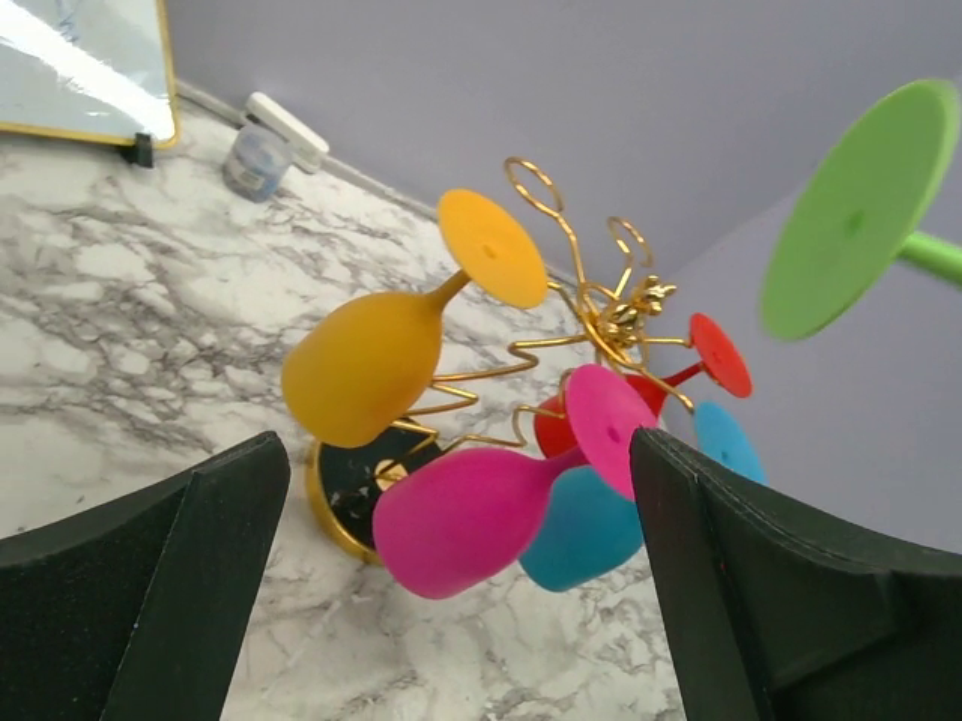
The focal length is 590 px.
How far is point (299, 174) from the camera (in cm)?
71.4
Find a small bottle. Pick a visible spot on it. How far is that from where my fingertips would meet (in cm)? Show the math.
Where the fingertips would meet: pixel (457, 441), depth ≈ 14.9 cm
Small bottle: pixel (259, 161), depth ≈ 60.3 cm
Ahead = object depth - fingertip depth = 60.3 - 14.9 = 45.4 cm
Right of the fingertips ≈ -22.7 cm
Down from the fingertips ≈ -23.2 cm
Straight-line distance = sqrt(ahead^2 + right^2 + down^2) = sqrt(45.4^2 + (-22.7)^2 + (-23.2)^2) = 55.8 cm
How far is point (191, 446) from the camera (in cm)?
46.2
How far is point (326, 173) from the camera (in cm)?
75.0
